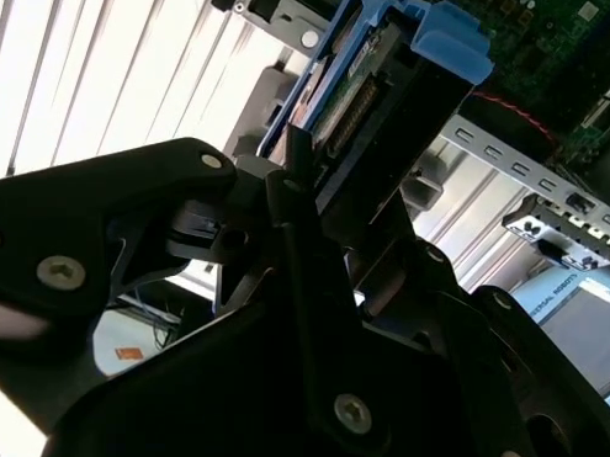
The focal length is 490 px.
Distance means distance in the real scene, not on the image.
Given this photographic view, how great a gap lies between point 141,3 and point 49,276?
422 mm

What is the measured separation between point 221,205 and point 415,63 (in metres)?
0.059

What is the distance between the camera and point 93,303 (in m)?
0.068

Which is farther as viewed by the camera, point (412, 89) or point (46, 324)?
point (412, 89)

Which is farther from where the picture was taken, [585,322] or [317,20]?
[585,322]

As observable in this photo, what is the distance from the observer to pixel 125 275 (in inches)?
3.82

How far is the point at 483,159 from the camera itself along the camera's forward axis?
300 mm

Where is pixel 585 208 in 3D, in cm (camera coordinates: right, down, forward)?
(18.1, -1.3, 31.4)

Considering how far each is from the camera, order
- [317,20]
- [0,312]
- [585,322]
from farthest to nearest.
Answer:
[585,322] → [317,20] → [0,312]

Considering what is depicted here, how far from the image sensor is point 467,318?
0.321 ft

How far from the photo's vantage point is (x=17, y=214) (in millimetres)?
74

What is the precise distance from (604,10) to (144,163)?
0.435m

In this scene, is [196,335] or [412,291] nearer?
[196,335]

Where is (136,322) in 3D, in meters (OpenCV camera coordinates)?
(-0.527, 0.292, 1.524)

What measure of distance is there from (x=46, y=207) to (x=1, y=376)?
2.7 centimetres

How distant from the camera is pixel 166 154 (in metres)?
0.103

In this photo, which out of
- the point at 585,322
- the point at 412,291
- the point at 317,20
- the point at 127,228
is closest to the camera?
the point at 127,228

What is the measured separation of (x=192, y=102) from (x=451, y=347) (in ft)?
1.399

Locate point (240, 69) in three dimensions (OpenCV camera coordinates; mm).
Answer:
(-59, -148, 447)

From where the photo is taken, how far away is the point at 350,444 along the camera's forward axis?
0.063 meters

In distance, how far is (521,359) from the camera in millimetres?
106

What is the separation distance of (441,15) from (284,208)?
59 millimetres

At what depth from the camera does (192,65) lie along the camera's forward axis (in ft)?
1.468
